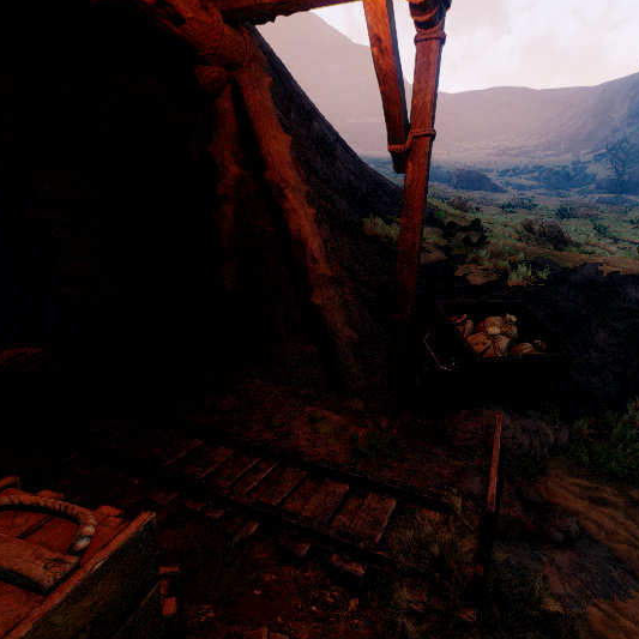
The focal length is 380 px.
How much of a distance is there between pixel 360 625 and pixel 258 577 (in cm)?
69

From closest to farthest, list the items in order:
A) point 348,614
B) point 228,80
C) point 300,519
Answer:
point 348,614, point 300,519, point 228,80

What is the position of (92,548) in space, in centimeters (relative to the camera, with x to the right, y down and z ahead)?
(-71, 73, 121)

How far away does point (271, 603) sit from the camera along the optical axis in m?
2.22

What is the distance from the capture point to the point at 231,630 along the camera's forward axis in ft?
6.69

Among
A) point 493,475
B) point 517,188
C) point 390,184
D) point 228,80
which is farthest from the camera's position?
point 517,188

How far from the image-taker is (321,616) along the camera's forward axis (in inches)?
84.7

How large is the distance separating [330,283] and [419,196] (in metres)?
1.46

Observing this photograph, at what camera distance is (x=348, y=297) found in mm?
5264

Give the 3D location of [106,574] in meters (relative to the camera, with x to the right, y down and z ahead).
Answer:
(-0.64, 0.78, 1.15)

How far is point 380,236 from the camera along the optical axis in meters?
6.87

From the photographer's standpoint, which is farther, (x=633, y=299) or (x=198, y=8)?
(x=633, y=299)

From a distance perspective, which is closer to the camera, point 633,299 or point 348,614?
point 348,614

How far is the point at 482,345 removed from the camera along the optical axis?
418cm

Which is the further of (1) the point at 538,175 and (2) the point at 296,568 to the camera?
(1) the point at 538,175

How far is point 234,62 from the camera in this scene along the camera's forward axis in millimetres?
4780

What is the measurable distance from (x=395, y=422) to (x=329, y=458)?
1.12 meters

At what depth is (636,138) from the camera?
55602 millimetres

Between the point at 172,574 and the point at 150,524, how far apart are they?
725mm

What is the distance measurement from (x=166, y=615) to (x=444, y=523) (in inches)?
68.4

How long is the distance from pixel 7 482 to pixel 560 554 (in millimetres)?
3546

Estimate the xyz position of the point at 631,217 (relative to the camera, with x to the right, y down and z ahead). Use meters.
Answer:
(20.14, -6.49, 24.11)

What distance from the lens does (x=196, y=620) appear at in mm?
2067
